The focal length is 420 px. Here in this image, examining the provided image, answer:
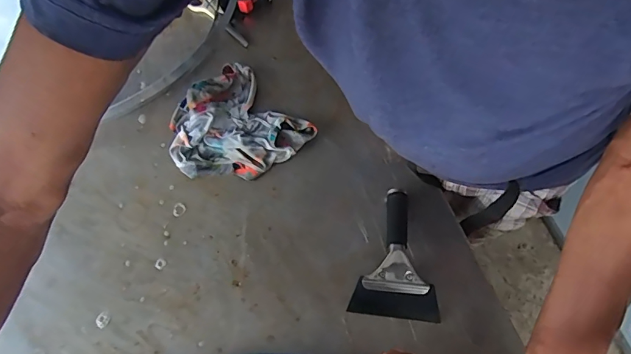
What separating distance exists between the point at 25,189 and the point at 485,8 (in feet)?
1.043

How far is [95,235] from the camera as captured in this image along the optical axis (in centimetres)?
61.5

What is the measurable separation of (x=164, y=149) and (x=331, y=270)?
33.1cm

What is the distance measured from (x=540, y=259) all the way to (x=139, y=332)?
4.040 ft

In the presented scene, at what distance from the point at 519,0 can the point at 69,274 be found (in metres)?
0.629

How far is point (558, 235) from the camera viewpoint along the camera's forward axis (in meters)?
1.364

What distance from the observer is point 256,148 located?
2.153 feet

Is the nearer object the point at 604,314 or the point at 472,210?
the point at 604,314

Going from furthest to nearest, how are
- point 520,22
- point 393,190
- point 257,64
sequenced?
1. point 257,64
2. point 393,190
3. point 520,22

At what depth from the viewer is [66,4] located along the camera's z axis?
23.0 centimetres

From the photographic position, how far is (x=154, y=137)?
68.1 cm

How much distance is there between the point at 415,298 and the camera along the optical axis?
1.882 ft

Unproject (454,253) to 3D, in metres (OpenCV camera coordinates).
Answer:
(0.206, 0.115, 0.628)

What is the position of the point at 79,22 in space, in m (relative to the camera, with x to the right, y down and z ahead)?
(-0.132, -0.086, 0.236)

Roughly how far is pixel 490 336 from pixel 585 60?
43.4 centimetres

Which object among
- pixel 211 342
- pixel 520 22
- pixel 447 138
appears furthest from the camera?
pixel 211 342

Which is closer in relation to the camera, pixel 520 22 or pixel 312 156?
pixel 520 22

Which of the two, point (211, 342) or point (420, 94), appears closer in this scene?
point (420, 94)

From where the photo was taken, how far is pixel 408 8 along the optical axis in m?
0.261

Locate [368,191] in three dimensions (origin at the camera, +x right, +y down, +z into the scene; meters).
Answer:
(0.080, 0.023, 0.642)

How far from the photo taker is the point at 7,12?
0.790 m

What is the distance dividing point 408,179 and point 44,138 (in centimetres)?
49.8

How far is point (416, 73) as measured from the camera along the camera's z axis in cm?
33.3
